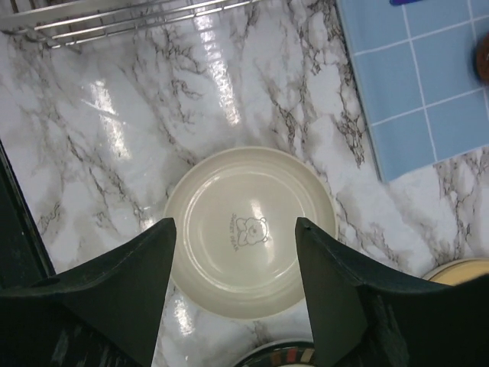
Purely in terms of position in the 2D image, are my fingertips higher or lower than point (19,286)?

Higher.

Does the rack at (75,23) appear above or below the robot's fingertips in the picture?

Above.

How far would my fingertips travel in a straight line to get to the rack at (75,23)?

Approximately 298 mm.

